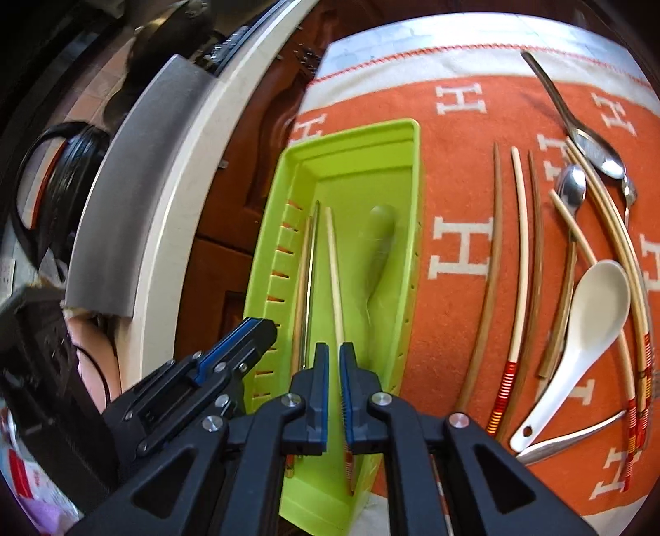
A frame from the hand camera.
**Tell me the distance from the viewpoint to point <297, 364>. Report lengths in inches. Leave out the unit.**
7.7

**Checking: how far is point <265, 279> from my camera right now? Report lengths in inches. Leave out the unit.**
7.5

**Nearer to camera: point <417, 159>, or point <455, 190>?**
point <417, 159>

**When you look at this photo, can you tell me which of the two, point <254, 419> or point <266, 277>, is positioned farther away from the camera that took it?**
point <266, 277>

**What distance separates point <531, 396> from the camera? Report lengths in inches. Leave out the unit.**
4.2

